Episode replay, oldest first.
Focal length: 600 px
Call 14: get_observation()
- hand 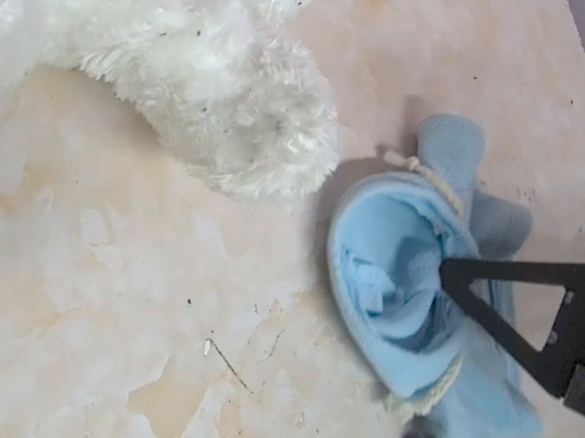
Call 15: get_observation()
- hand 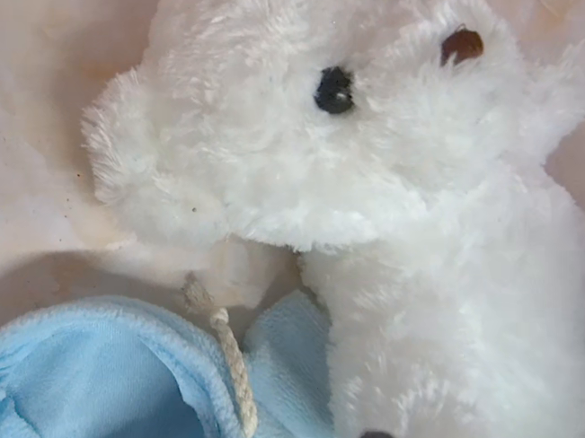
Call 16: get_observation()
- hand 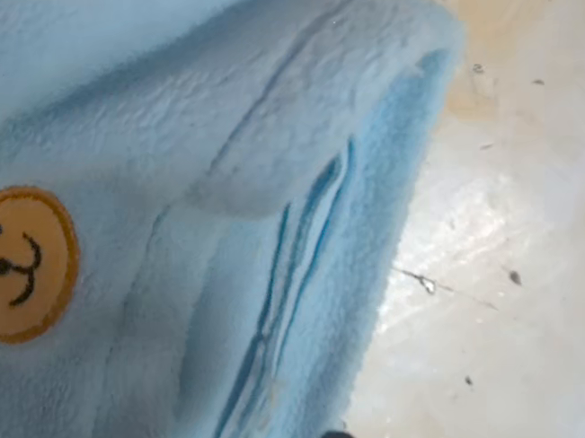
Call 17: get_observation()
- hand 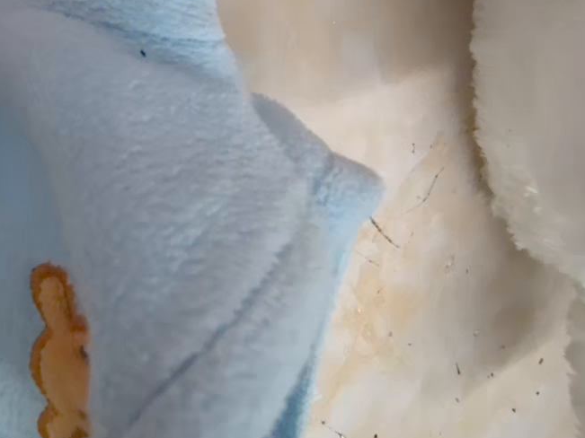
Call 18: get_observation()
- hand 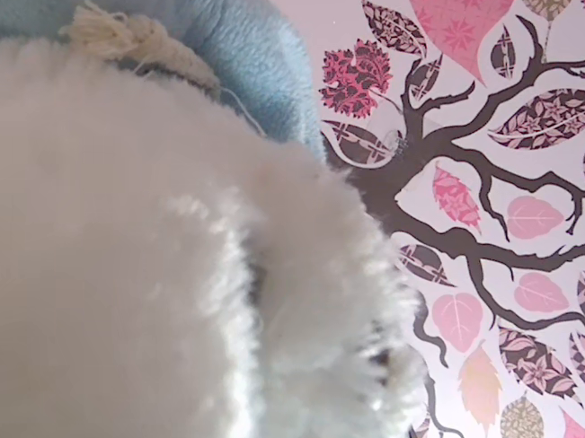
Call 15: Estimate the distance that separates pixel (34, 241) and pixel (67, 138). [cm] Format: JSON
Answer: {"result_cm": 3.8}
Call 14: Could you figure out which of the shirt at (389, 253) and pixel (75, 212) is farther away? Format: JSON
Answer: {"result": "shirt at (389, 253)"}
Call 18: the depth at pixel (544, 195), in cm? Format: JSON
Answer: {"result_cm": 78.9}
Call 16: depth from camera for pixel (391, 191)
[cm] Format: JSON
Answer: {"result_cm": 12.8}
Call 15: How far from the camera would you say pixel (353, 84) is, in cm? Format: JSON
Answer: {"result_cm": 18.7}
